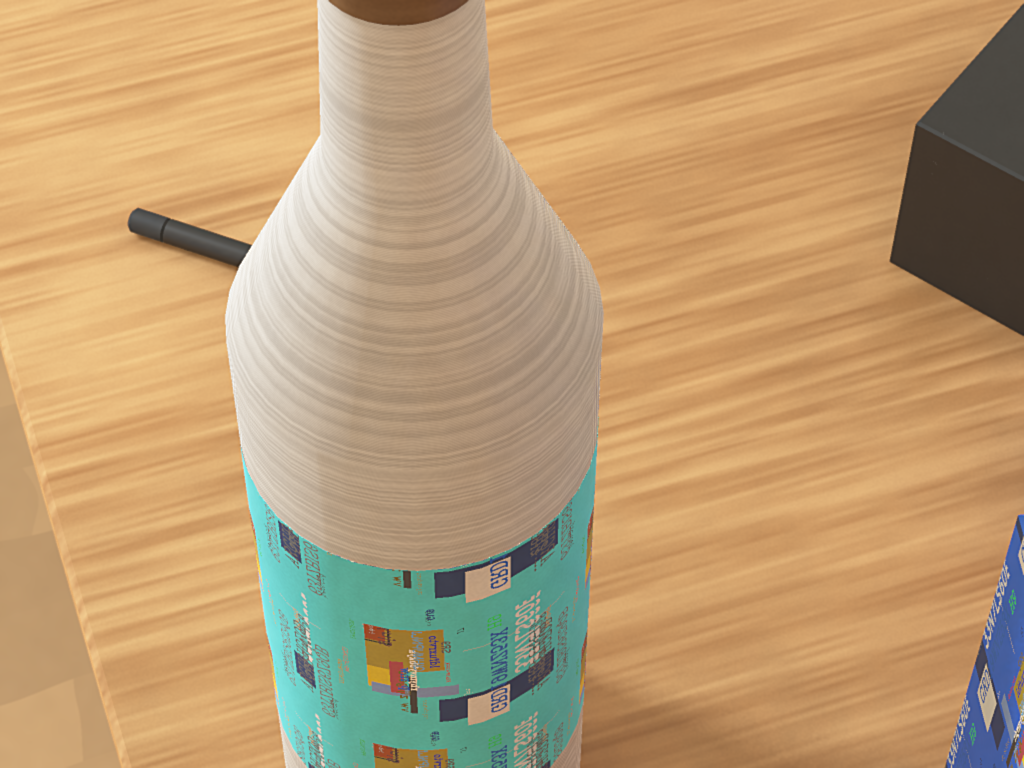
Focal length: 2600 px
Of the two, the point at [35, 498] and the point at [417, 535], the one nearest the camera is the point at [417, 535].
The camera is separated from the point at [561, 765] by 63.5 cm.
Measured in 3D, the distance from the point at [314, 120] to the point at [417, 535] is 30.8 cm.
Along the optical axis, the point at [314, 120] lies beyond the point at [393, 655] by 24.6 cm.
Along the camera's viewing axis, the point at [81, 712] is 174.7 cm out.
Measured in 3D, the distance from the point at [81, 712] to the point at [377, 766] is 118.2 cm.
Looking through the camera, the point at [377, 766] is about 60.1 cm away.
